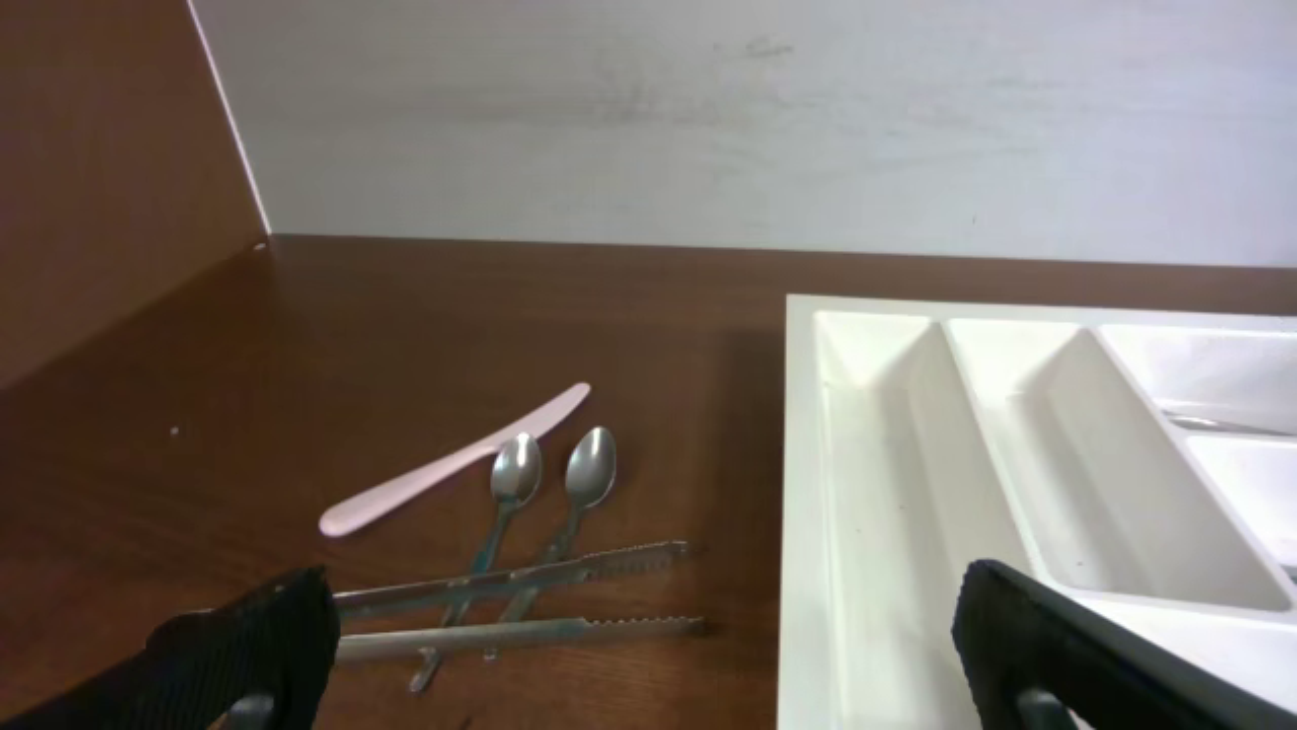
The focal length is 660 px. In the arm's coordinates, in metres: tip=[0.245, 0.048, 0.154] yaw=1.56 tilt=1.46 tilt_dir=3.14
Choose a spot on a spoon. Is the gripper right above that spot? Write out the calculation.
Spoon: pixel (592, 465)
Spot straight below the gripper: below the picture
Error right in the picture ≈ -0.037 m
Error up in the picture ≈ 0.206 m
Picture right, in the arm's axes = (cos(yaw), sin(yaw)) = (cos(1.56), sin(1.56)) = (0.011, 1.000)
Picture up, in the arm's axes = (-sin(yaw), cos(yaw)) = (-1.000, 0.011)
Move = error right · picture right + error up · picture up = -0.037 · (0.011, 1.000) + 0.206 · (-1.000, 0.011) = (-0.206, -0.035) m
Goal = tip + move = (0.245, 0.048) + (-0.206, -0.035) = (0.039, 0.013) m
Distance to move = √((-0.206)² + (-0.035)²) = 0.209 m
Lined up (within 0.02 m)? 0.209 ≥ 0.02, so no
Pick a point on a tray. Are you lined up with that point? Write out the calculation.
Tray: pixel (983, 445)
Spot straight below the gripper: below the picture
Error right in the picture ≈ 0.150 m
Error up in the picture ≈ 0.176 m
Picture right, in the arm's axes = (cos(yaw), sin(yaw)) = (cos(1.56), sin(1.56)) = (0.011, 1.000)
Picture up, in the arm's axes = (-sin(yaw), cos(yaw)) = (-1.000, 0.011)
Move = error right · picture right + error up · picture up = 0.150 · (0.011, 1.000) + 0.176 · (-1.000, 0.011) = (-0.174, 0.152) m
Goal = tip + move = (0.245, 0.048) + (-0.174, 0.152) = (0.071, 0.200) m
Distance to move = √((-0.174)² + 0.152²) = 0.231 m
Lined up (within 0.02 m)? 0.231 ≥ 0.02, so no
